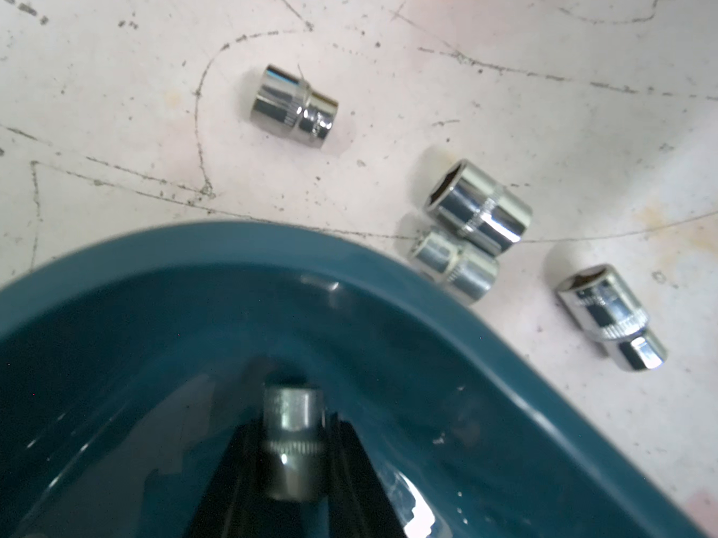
Please estimate how far the spot at pixel (360, 68) lies from the spot at pixel (419, 25). Use cm. Round it. Number only.
Answer: 3
From the camera's point of view, is the spot at pixel (419, 25) or the spot at pixel (342, 456) farther away?
Answer: spot at pixel (419, 25)
What is the distance between the camera and the spot at pixel (627, 50) (cm)? Round it. Number only.
Answer: 17
What's the distance between the spot at pixel (564, 302) and the spot at pixel (482, 229) (cm)? Round it. Number only.
Answer: 4
Of the two, the spot at pixel (482, 229) and the spot at pixel (564, 302), which one is farther back?
Answer: spot at pixel (564, 302)
Which has more distance from the camera: the spot at pixel (135, 58) or the spot at pixel (360, 68)?
Answer: spot at pixel (360, 68)
